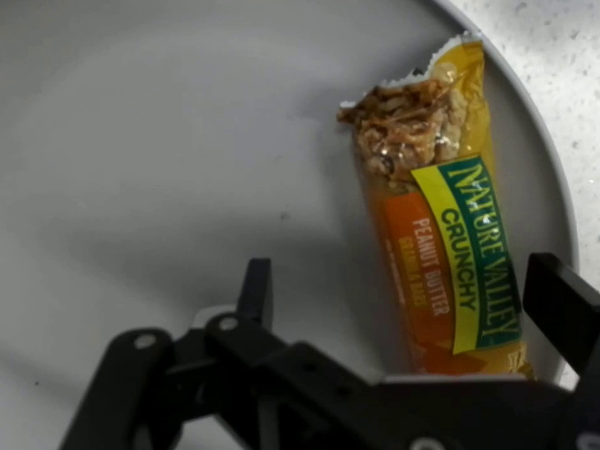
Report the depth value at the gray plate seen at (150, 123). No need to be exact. About 17 cm
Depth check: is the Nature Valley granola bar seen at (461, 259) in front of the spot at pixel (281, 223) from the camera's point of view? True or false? True
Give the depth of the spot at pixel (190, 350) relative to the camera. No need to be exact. About 11 cm
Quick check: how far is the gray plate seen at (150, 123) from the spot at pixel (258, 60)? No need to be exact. About 5 cm
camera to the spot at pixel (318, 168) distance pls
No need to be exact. About 17 cm
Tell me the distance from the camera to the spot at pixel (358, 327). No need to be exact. About 19 cm
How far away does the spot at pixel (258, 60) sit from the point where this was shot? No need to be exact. About 16 cm
